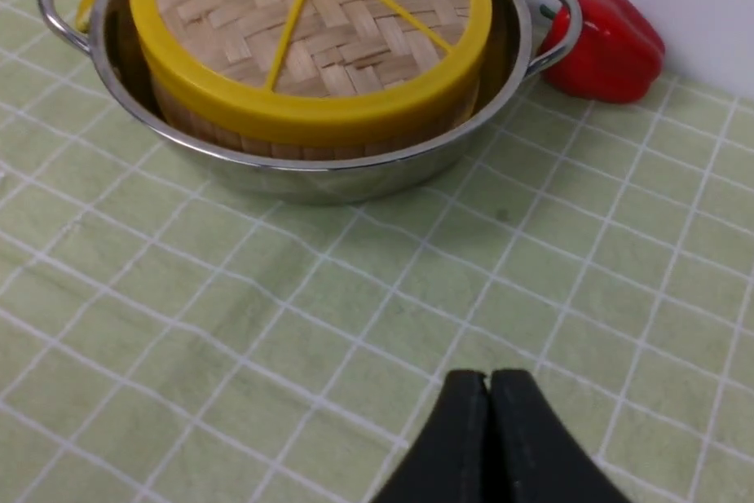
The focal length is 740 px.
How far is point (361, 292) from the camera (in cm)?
44.0
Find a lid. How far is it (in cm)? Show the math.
Location: (293, 17)
Edge pixels: (140, 36), (487, 36)
Apparent size = 487 − 140 = 347 px
Actual size ≈ 20.5 cm
Depth = focal length × actual size / apparent size = 740 × 20.5 / 347 = 43.7 cm
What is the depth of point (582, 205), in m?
0.50
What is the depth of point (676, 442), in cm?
39.8
